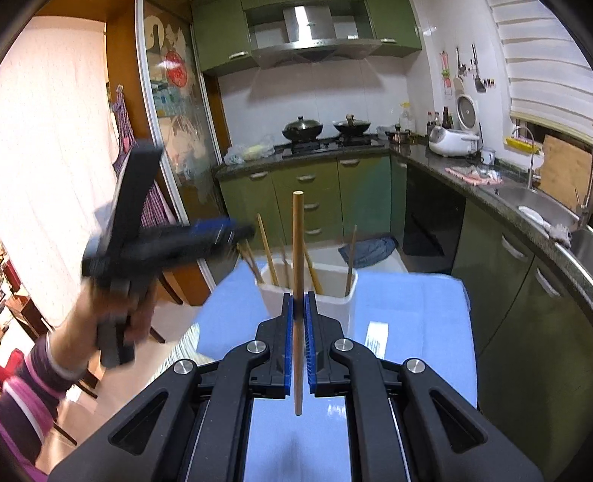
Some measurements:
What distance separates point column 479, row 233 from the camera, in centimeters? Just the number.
67.7

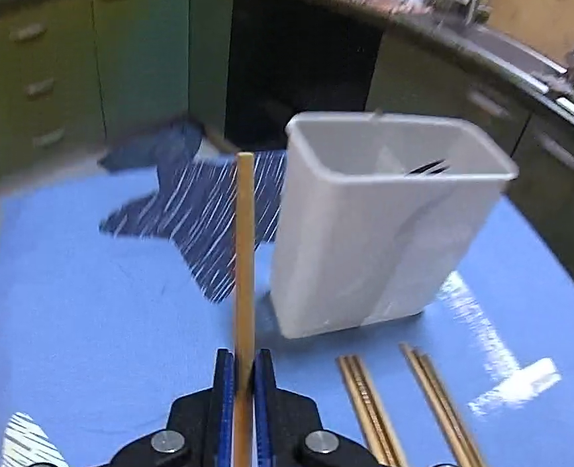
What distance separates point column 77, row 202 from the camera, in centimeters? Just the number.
38.4

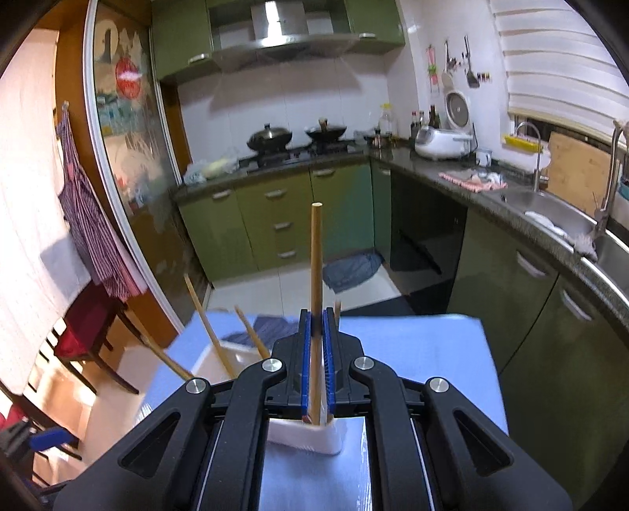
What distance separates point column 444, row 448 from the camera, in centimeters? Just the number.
4.1

